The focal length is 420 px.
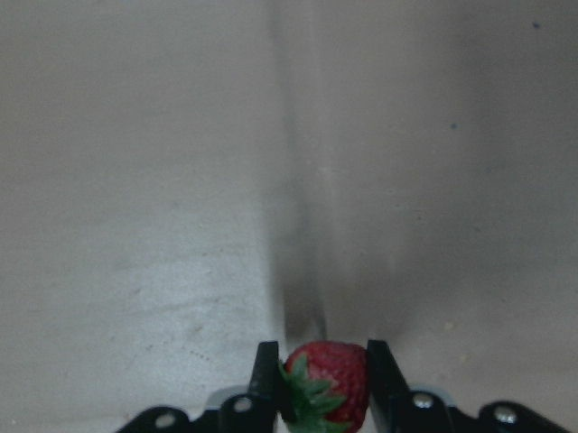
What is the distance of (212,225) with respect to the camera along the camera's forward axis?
16.8 cm

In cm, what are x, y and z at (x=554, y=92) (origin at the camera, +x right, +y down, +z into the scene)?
(9.9, -4.6, 15.8)

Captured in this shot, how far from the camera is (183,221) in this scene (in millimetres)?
168

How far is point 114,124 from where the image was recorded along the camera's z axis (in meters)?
0.168

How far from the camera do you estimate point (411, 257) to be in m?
0.165

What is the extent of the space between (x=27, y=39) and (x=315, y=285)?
0.153 meters

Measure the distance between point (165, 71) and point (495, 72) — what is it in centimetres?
12.8

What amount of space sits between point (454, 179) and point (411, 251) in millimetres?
33

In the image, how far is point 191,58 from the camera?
0.165 m

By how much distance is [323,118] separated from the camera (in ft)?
0.536

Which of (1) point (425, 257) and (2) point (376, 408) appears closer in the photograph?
(2) point (376, 408)

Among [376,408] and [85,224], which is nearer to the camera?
[376,408]

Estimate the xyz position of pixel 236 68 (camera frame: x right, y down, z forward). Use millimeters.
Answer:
(-23, -57, 164)

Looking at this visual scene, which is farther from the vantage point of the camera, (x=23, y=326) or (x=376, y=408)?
(x=23, y=326)

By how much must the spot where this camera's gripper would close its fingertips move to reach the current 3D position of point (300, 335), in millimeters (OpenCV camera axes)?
(-8, -11, 9)

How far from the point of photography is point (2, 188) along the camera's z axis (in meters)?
0.172

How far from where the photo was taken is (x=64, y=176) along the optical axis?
0.557 ft

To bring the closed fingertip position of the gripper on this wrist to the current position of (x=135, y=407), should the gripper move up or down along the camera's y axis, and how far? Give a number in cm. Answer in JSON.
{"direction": "down", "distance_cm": 2.1}

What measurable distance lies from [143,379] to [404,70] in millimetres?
163

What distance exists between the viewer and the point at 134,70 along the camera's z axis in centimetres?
16.6

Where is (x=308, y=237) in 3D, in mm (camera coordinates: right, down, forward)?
(6, 10, 166)

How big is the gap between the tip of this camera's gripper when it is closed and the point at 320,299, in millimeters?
27

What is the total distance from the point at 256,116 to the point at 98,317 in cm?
10.5

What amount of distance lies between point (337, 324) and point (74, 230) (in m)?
0.114

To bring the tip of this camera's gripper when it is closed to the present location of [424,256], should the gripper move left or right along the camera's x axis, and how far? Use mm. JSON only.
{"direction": "right", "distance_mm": 40}
